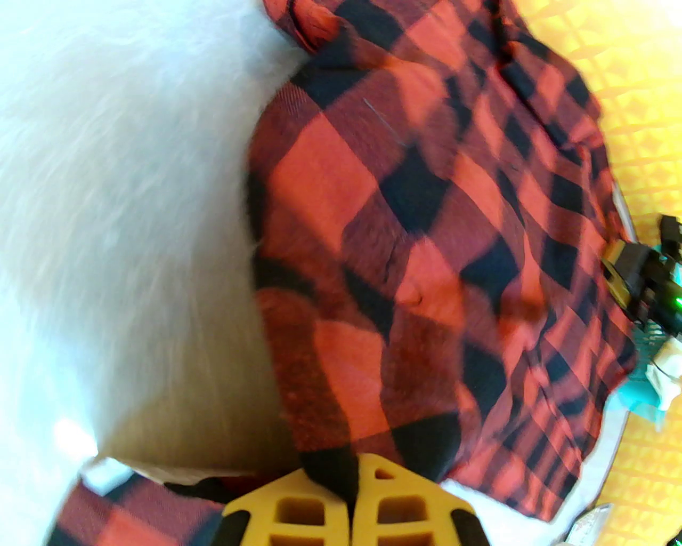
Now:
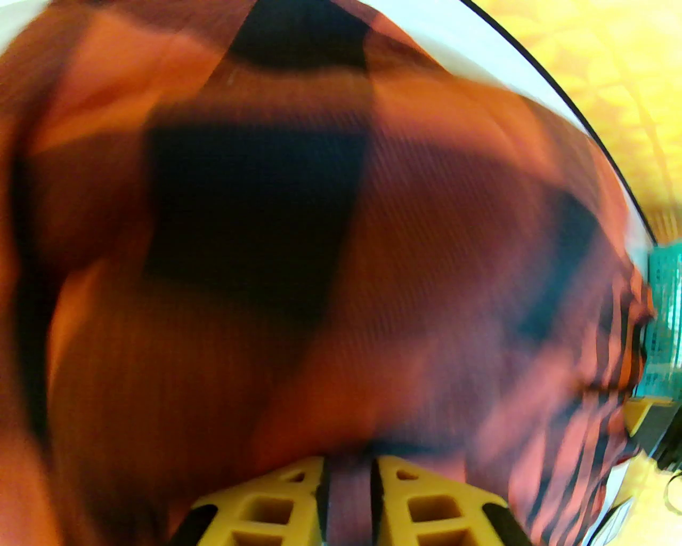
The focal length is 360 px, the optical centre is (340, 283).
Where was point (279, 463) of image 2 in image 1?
on the gripper
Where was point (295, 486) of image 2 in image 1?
on the gripper
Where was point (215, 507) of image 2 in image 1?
on the gripper
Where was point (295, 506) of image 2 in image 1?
on the gripper
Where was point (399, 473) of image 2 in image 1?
on the gripper
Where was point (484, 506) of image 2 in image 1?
on the gripper
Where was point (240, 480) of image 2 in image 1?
on the gripper
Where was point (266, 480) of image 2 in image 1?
on the gripper
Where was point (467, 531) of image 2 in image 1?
on the gripper
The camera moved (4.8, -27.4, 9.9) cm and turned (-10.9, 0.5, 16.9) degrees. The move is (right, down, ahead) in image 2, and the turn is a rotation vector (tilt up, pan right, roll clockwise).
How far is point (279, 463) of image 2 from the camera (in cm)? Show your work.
In image 1: it moves with the camera, so can't triangulate
Depth by eye ≈ 8.3 cm
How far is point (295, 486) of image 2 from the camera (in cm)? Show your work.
In image 1: it moves with the camera, so can't triangulate
Depth by eye ≈ 6.9 cm
